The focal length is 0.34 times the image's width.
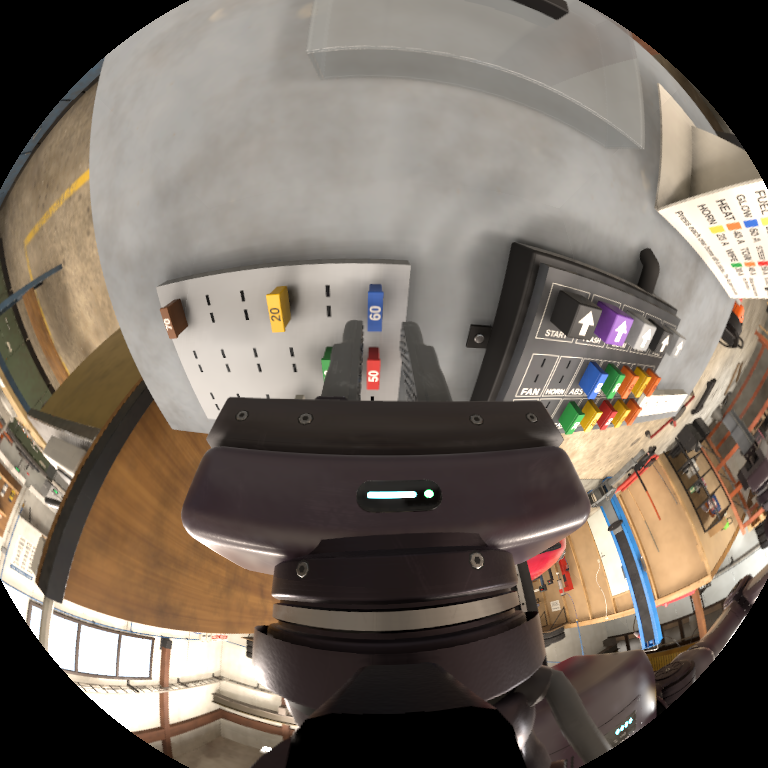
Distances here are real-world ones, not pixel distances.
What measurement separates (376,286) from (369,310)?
2.0cm

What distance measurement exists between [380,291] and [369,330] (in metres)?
0.030

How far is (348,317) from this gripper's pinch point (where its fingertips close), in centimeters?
5.1

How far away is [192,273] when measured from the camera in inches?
6.96

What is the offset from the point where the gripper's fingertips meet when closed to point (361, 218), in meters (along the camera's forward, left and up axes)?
(0.005, 0.015, 0.092)

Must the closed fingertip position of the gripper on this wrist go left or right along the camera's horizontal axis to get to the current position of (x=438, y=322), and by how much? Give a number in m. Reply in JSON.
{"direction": "right", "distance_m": 0.050}

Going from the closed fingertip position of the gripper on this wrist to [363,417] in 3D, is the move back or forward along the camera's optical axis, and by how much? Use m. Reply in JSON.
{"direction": "back", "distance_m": 0.088}

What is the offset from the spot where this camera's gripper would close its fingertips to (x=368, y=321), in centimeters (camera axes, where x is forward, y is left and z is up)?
(1.8, 1.0, 1.3)

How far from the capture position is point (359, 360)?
12.1 cm

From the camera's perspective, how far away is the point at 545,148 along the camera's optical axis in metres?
0.118

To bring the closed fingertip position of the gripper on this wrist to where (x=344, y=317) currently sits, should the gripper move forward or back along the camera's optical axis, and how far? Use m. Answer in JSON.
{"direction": "forward", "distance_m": 0.038}

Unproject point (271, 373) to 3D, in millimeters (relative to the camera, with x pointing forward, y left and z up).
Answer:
(230, 107, 10)

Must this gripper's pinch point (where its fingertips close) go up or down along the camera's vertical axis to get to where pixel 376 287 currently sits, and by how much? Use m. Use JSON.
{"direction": "up", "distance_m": 0.037}

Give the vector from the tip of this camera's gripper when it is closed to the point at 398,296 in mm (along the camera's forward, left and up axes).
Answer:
(29, -12, 36)

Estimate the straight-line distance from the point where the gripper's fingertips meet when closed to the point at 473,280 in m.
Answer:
0.103

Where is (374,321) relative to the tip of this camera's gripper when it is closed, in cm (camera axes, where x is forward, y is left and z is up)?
(1.8, 0.5, 1.3)

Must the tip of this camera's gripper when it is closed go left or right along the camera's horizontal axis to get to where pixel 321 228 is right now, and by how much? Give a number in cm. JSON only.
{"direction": "left", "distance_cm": 4.6}

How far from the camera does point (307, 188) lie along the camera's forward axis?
0.147 meters

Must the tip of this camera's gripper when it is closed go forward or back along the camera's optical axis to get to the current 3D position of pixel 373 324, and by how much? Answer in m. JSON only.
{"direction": "forward", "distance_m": 0.019}
